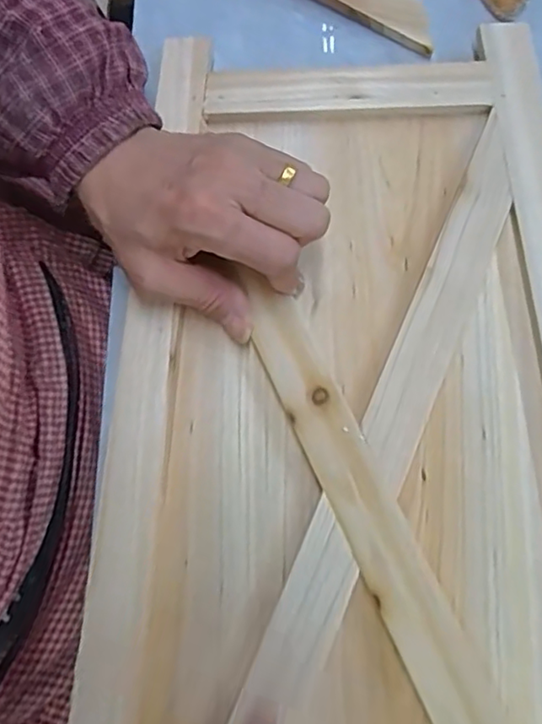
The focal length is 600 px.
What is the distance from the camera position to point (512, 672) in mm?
275

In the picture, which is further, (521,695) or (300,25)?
(300,25)

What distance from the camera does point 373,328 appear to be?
11.80 inches

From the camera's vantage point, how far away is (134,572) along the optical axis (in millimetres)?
289

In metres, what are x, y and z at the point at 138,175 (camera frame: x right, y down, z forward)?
(-0.060, -0.087, 0.259)

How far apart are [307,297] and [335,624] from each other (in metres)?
0.144

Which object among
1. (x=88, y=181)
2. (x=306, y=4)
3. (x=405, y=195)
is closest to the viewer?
(x=88, y=181)

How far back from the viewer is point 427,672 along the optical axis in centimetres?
27.3

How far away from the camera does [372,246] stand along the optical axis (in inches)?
11.94

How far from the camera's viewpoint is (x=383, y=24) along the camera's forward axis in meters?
0.321

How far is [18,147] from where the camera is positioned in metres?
0.258

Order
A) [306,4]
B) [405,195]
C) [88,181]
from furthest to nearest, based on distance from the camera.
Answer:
[306,4] > [405,195] > [88,181]

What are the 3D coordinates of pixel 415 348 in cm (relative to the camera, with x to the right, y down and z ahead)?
(7.0, -1.1, 29.1)

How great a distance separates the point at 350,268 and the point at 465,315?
0.200ft

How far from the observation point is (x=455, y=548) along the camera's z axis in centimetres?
28.4

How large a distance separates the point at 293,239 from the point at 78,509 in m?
0.181

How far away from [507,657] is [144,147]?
0.891 feet

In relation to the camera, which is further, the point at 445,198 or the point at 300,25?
the point at 300,25

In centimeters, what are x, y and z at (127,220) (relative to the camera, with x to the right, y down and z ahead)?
(-6.4, -6.6, 26.0)

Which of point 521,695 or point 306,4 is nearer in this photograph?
point 521,695

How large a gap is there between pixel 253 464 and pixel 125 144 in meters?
0.163

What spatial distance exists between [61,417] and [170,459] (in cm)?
6.5

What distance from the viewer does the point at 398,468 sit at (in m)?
0.283
